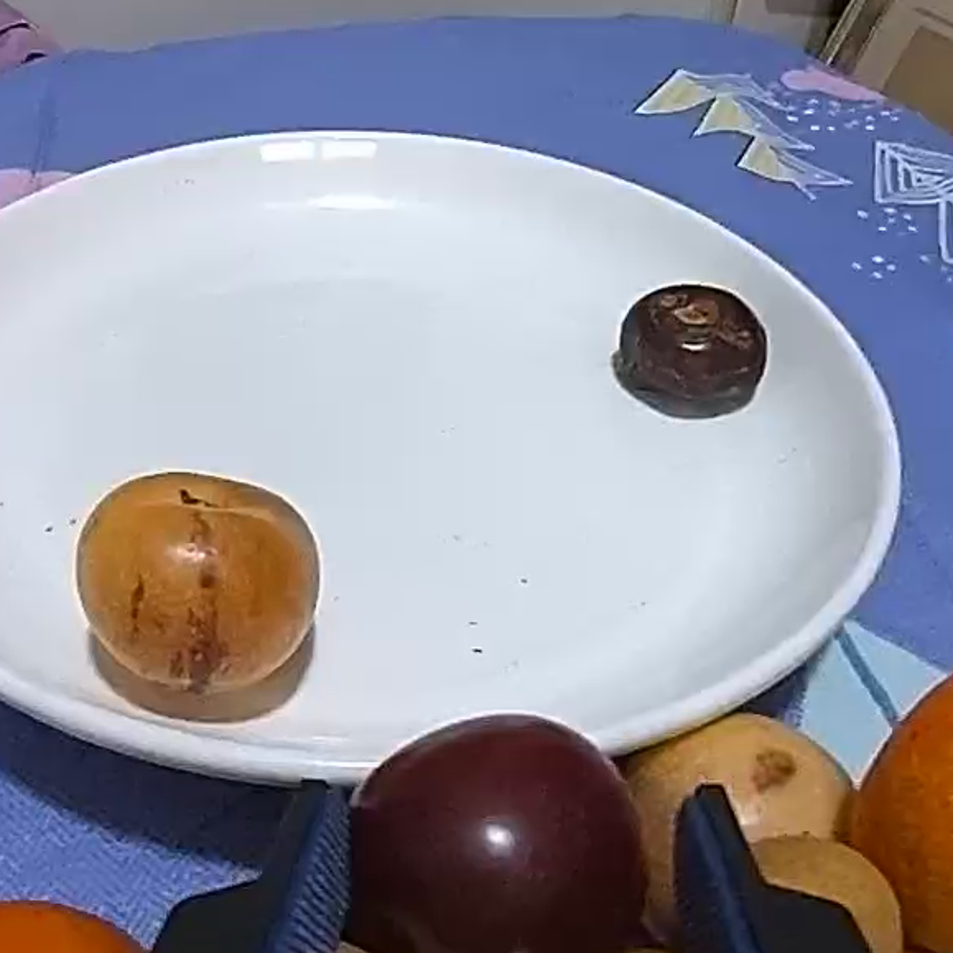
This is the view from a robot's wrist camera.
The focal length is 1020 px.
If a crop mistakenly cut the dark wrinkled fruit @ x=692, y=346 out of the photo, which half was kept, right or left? Left
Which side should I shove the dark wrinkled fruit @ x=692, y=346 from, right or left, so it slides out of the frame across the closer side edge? Left
